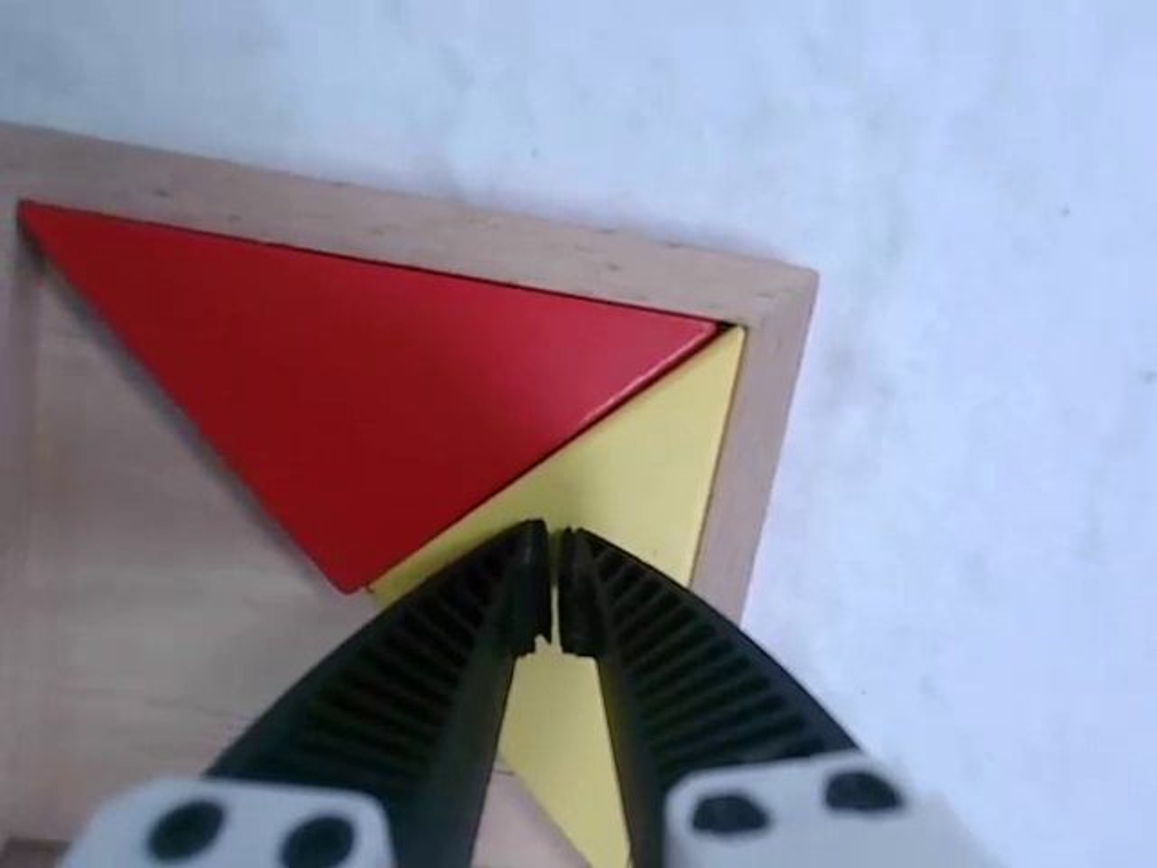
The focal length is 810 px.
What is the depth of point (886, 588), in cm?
14.1
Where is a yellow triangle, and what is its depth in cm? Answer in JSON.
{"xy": [628, 480], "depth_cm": 12.9}
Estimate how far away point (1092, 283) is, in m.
0.14
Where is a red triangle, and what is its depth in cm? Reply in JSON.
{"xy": [375, 396], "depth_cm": 12.1}
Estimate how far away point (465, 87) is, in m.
0.12
